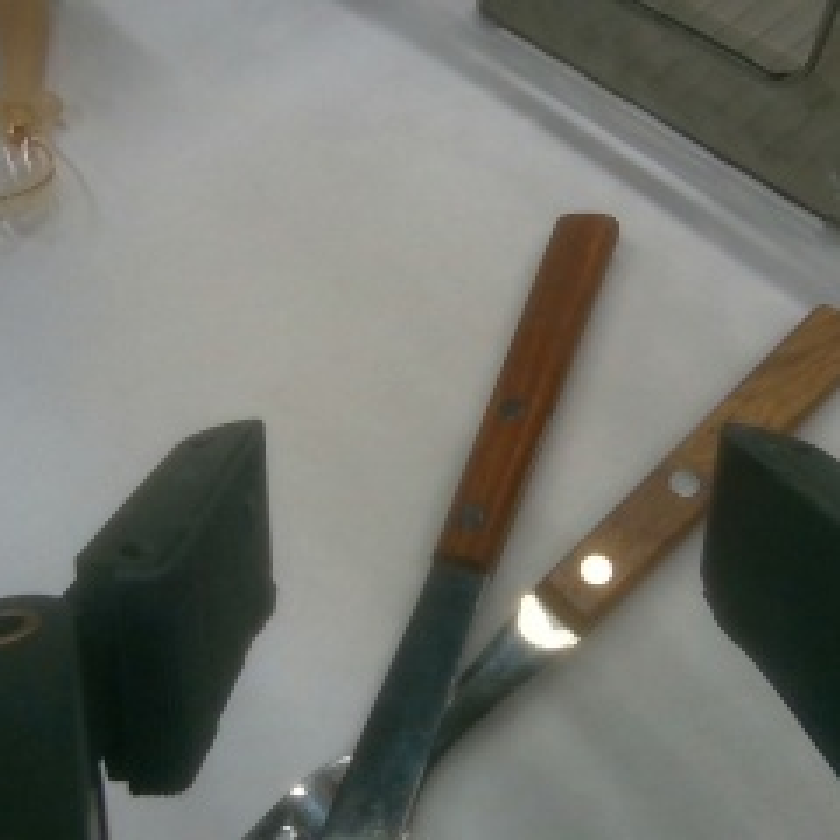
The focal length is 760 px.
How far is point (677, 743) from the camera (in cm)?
14.5
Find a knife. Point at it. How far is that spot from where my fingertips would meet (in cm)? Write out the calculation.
Where the fingertips would meet: pixel (479, 464), depth ≈ 11.2 cm
Knife: pixel (390, 757), depth ≈ 14.0 cm
Ahead = object depth - fingertip depth = 14.0 - 11.2 = 2.8 cm
Right of the fingertips ≈ -1.4 cm
Down from the fingertips ≈ 5.6 cm
Straight-line distance = √(ahead² + right² + down²) = √(2.8² + (-1.4)² + 5.6²) = 6.4 cm
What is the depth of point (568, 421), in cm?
17.9
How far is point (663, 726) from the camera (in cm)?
14.7
